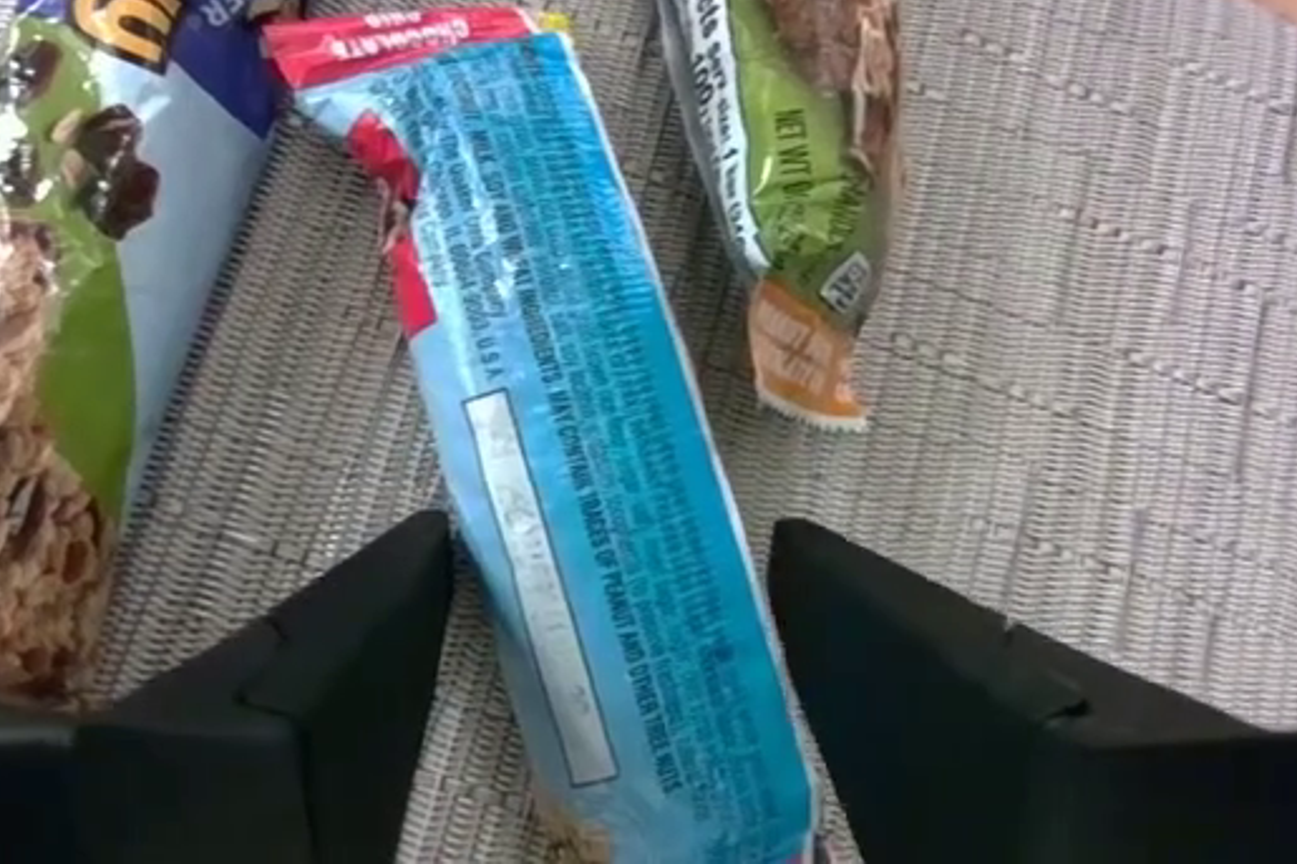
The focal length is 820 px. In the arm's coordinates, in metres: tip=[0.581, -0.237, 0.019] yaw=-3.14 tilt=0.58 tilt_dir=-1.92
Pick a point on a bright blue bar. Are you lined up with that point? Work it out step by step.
Bright blue bar: at (570, 437)
Spot straight below the gripper: (625, 559)
Error right in the picture ≈ -0.013 m
Error up in the picture ≈ 0.014 m
Picture right, in the arm's axes = (cos(yaw), sin(yaw)) = (cos(-3.14), sin(-3.14)) = (-1.000, -0.002)
Picture up, in the arm's axes = (-sin(yaw), cos(yaw)) = (0.002, -1.000)
Move = error right · picture right + error up · picture up = -0.013 · (-1.000, -0.002) + 0.014 · (0.002, -1.000) = (0.013, -0.014) m
Target = tip + move = (0.581, -0.237) + (0.013, -0.014) = (0.594, -0.251) m
Distance to move = √(0.013² + (-0.014)²) = 0.019 m
Lined up (within 0.02 m)? 0.019 < 0.02, so yes
